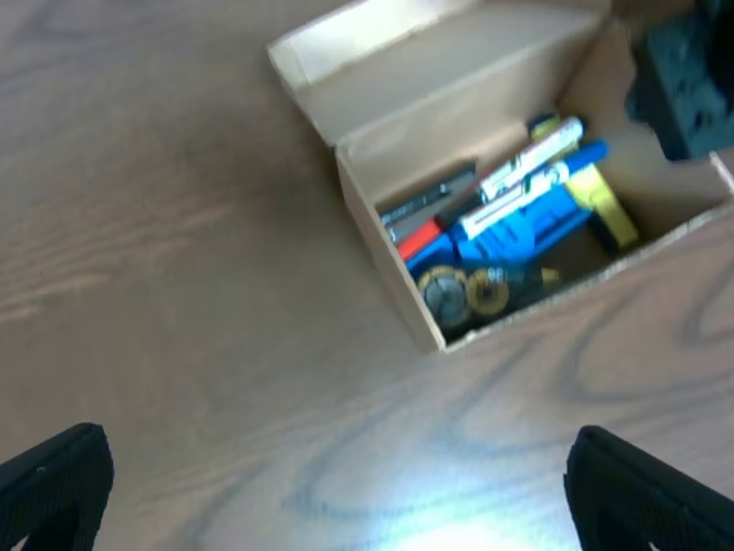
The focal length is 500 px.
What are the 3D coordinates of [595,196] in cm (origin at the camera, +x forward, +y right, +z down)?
(37.0, 16.5, -5.7)

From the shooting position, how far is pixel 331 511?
1.149ft

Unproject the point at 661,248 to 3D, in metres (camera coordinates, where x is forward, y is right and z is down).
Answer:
(0.385, 0.220, -0.020)

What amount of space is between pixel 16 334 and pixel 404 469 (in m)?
0.321

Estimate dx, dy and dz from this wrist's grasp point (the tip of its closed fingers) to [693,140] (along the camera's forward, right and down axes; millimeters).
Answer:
(136, 153, -95)

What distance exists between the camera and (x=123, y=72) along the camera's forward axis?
422 mm

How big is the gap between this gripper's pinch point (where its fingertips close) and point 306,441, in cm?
28.1

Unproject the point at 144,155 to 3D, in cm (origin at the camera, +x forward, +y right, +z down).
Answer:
(40.6, -18.8, -10.1)

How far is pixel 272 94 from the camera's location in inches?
16.36

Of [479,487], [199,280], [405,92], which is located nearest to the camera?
[405,92]

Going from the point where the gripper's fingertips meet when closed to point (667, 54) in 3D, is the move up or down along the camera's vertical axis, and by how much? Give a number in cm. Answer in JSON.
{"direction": "up", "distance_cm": 13.1}

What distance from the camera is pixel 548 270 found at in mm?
374

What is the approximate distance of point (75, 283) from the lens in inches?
15.14

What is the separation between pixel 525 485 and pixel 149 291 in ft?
1.032

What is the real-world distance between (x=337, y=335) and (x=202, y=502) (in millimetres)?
155

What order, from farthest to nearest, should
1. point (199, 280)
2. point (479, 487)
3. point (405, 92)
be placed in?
1. point (199, 280)
2. point (479, 487)
3. point (405, 92)

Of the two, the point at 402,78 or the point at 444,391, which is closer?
the point at 402,78

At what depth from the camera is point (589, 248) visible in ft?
1.251

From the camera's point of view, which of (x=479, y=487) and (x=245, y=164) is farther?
(x=245, y=164)

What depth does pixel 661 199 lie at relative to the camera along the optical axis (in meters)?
0.336

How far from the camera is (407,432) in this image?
0.360m

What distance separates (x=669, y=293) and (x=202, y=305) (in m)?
0.350

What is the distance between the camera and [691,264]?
0.382m

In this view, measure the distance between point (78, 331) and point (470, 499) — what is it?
0.321m

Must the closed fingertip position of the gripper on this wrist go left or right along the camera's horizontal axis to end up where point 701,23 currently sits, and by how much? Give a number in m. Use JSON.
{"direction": "right", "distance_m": 0.153}

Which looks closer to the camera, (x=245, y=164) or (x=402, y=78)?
(x=402, y=78)

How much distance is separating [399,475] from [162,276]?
23.5 cm
